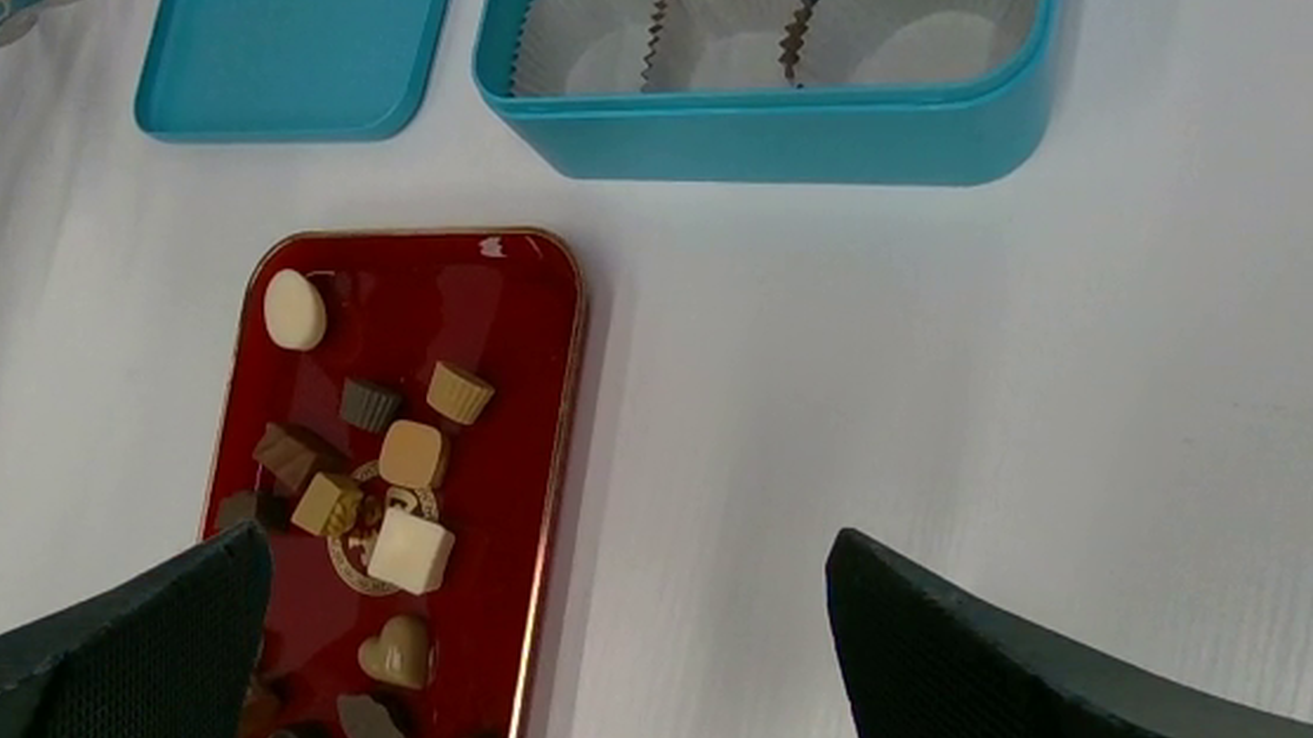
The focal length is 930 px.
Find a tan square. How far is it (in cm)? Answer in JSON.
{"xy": [413, 451], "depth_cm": 36.1}
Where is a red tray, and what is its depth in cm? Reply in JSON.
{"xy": [482, 300], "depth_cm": 37.1}
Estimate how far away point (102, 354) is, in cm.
47.6
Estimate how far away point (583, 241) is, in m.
0.358
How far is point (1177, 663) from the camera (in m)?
0.249
